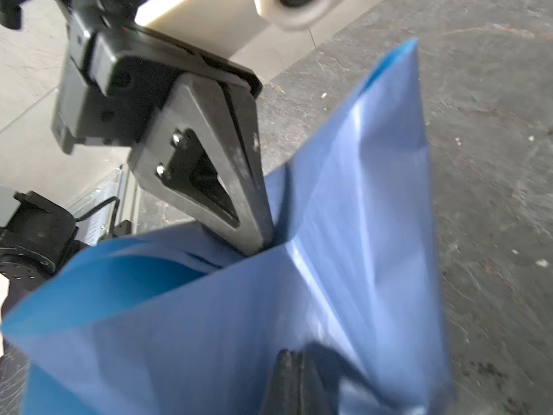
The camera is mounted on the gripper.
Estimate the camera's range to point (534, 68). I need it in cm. About 26.0 cm.
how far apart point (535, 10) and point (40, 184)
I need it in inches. Somewhere around 35.8 in.
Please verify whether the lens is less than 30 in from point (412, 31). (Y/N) Y
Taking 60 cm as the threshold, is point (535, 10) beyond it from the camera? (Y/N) N
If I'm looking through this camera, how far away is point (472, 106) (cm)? Its depth is about 27.5 cm.
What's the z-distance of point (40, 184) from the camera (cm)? The camera is 63.1 cm from point (40, 184).
